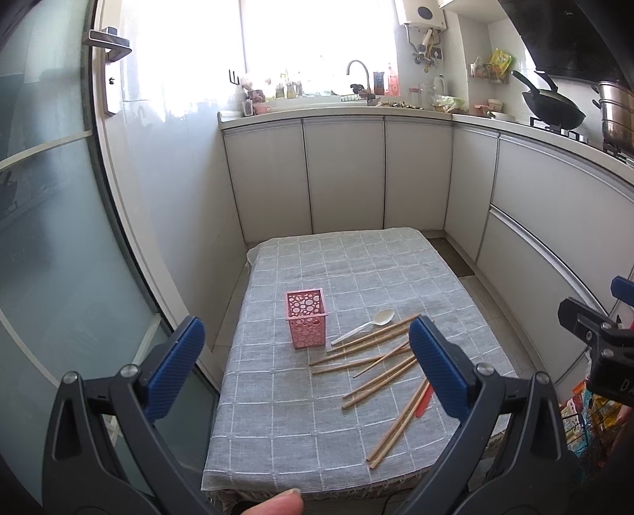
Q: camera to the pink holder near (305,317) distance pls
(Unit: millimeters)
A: 402 mm
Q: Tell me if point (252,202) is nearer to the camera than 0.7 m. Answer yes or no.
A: no
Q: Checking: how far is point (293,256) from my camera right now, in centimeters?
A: 77.6 cm
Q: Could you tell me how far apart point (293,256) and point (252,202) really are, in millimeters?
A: 560 mm
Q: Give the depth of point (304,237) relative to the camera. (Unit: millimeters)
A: 870 mm
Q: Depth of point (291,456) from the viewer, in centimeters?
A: 27.5 cm
